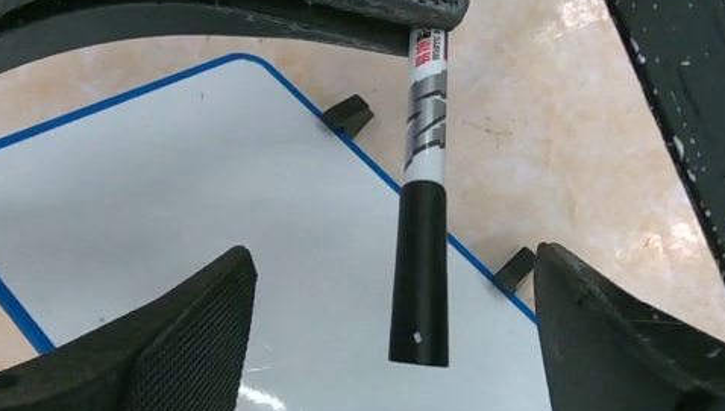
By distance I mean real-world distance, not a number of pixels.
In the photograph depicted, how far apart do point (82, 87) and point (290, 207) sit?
0.780 feet

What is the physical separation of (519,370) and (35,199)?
0.26 m

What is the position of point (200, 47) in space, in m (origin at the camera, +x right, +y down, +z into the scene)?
(-0.116, -0.114, 0.476)

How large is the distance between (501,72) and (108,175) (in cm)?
24.1

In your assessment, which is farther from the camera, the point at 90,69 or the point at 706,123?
the point at 90,69

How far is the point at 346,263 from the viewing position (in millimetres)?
358

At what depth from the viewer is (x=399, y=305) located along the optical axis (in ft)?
0.45

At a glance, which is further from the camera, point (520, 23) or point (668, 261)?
point (520, 23)

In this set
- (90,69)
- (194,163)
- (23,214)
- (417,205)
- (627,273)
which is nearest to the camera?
(417,205)

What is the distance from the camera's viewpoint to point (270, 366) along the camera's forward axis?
307 mm

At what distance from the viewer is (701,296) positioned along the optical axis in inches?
14.78

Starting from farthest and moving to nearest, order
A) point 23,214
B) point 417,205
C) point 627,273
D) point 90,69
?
point 90,69 > point 627,273 > point 23,214 > point 417,205

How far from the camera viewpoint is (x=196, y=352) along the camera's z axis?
10.3cm

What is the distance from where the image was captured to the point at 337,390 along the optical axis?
1.018 feet

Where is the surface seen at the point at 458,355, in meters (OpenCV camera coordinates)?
(0.051, 0.078, 0.345)

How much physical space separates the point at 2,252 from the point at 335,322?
0.509 feet

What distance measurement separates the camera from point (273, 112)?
40.8 cm

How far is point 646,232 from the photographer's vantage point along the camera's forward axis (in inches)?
15.16

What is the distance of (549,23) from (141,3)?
332 mm

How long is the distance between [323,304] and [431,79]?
196 millimetres

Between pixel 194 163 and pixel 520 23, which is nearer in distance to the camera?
pixel 194 163

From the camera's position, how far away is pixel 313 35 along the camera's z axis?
0.16 metres

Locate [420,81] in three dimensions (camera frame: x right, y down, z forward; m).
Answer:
(0.015, -0.031, 0.162)
